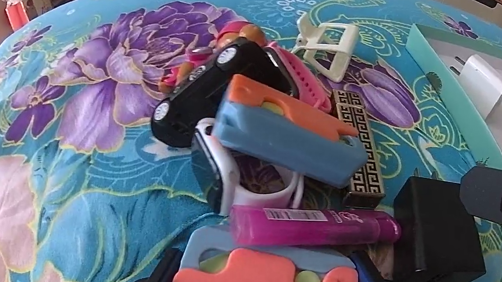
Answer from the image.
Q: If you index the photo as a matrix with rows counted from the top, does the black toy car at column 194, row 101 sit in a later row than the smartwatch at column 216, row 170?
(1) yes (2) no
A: 2
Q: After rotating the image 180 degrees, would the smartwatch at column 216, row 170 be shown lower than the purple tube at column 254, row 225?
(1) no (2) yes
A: 2
